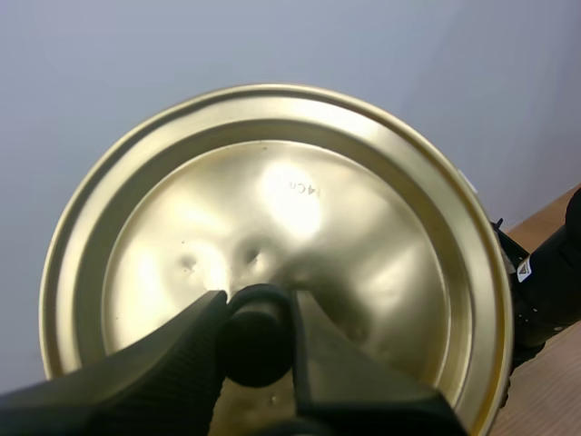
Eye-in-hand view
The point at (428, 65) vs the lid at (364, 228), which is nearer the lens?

In the comparison between the point at (428, 65) and the lid at (364, 228), the closer to the camera is the lid at (364, 228).

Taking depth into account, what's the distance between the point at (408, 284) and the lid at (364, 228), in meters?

Between the point at (408, 284) and the lid at (364, 228), the distance is 0.028 m.

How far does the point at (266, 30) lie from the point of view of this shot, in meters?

From the lens, the point at (266, 30) is about 0.344 m away.

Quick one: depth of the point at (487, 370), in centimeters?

Relative to the camera, the point at (487, 370) sits at a depth of 12.3 cm.

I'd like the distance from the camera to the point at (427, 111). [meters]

In this image, the depth of the point at (427, 111) is roughly 0.466 m.

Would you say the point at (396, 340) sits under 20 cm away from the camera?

Yes.

